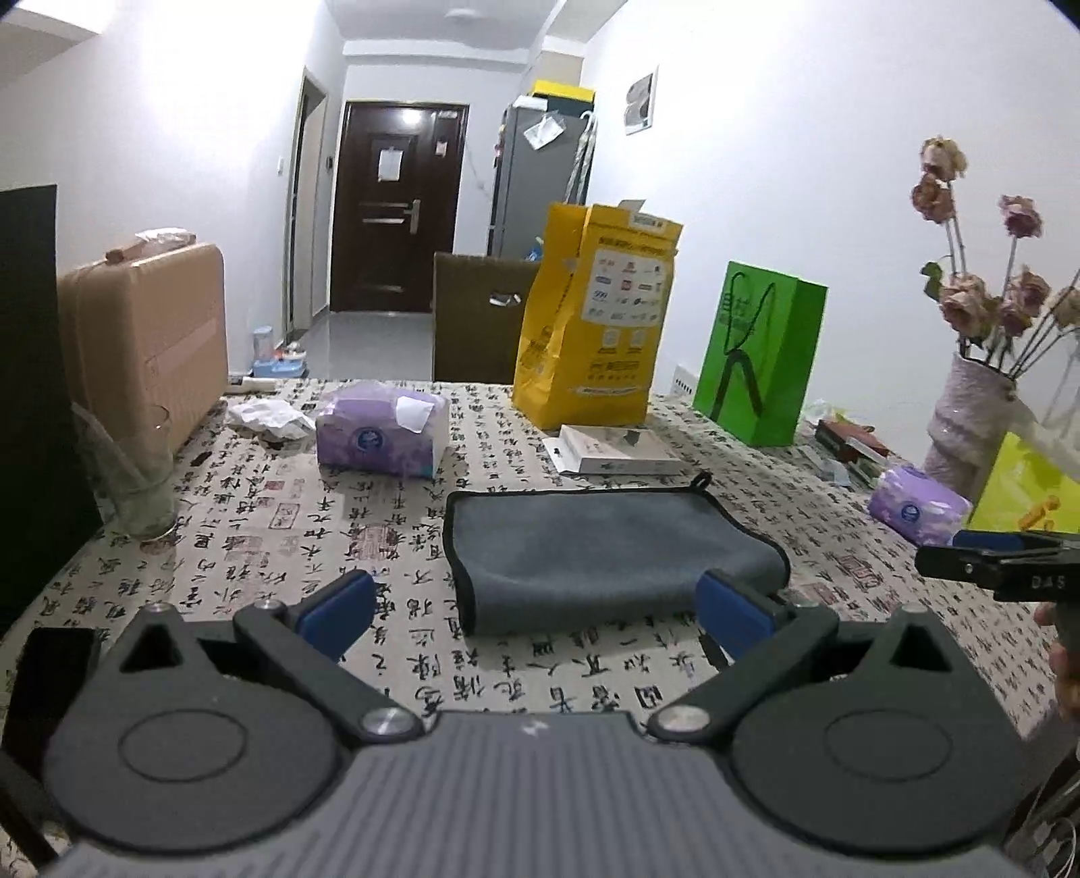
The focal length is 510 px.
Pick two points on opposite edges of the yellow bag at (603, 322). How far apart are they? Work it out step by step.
Actual size ≈ 18.8 cm
Endpoints: (526, 308), (660, 334)
Size in the image = sqrt((660 - 526)^2 + (334 - 308)^2) = 136 px
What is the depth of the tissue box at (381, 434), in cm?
53.9
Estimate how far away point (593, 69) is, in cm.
268.3
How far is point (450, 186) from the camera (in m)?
4.138
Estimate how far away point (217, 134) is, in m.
1.902
